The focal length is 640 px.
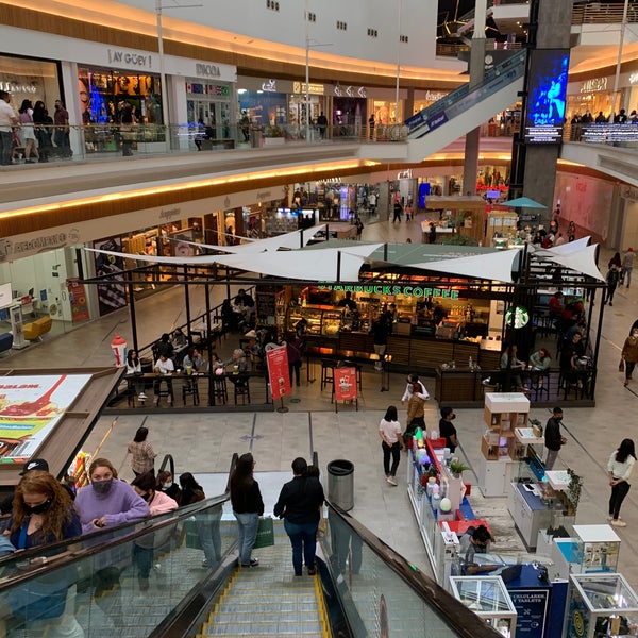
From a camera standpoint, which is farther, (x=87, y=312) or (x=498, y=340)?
(x=87, y=312)

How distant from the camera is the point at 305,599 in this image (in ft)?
18.7

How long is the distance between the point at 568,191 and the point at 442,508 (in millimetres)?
32281

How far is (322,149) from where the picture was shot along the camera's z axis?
76.6 ft

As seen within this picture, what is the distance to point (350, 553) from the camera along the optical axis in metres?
5.30

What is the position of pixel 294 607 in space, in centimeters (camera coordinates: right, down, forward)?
(-21, 248, 550)

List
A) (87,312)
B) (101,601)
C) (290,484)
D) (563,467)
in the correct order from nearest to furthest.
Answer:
(101,601) < (290,484) < (563,467) < (87,312)

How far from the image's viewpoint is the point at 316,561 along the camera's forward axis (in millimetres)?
6625

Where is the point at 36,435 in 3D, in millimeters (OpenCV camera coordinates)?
(-2295, 946, 5199)

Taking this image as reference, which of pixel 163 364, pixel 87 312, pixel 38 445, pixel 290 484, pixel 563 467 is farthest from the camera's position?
pixel 87 312

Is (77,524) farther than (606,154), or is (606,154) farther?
(606,154)

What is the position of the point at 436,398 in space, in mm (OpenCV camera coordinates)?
(2332, 1572, 12695)

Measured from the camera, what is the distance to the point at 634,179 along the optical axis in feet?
53.7

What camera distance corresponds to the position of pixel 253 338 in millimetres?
14992

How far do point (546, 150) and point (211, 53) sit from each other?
12483 millimetres

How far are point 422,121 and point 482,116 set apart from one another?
2275 mm

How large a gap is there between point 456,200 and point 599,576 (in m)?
21.0

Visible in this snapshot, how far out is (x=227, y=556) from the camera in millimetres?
6773

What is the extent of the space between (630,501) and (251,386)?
7.53 m

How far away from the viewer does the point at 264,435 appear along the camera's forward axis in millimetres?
11266

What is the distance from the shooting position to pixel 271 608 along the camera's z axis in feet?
17.7

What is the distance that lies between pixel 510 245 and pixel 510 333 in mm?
7376

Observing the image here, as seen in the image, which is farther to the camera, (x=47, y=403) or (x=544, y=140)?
(x=544, y=140)
